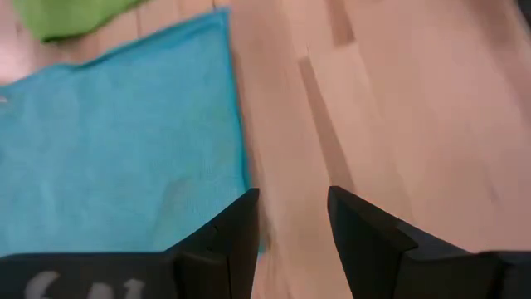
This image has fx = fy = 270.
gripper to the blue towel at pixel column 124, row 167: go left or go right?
Left
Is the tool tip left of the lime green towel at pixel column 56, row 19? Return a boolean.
False
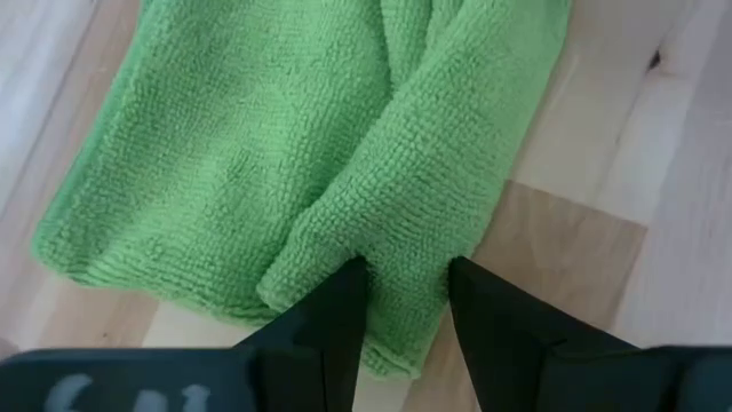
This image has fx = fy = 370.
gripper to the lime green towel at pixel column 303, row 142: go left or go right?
Left
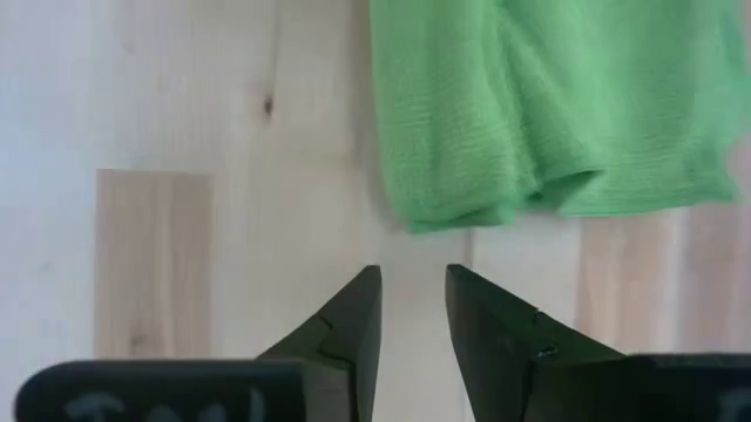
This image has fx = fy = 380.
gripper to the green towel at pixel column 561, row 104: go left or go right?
Right
